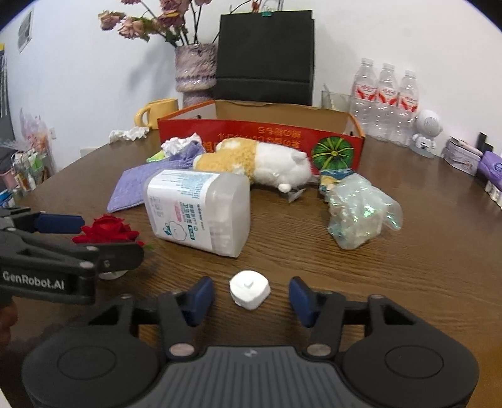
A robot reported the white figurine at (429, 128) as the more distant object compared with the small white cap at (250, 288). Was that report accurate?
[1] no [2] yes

2

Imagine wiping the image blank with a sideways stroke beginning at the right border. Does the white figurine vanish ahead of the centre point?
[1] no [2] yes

2

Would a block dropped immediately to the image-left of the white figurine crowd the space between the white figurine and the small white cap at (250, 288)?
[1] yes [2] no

1

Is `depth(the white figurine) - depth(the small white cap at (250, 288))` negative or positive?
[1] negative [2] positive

2

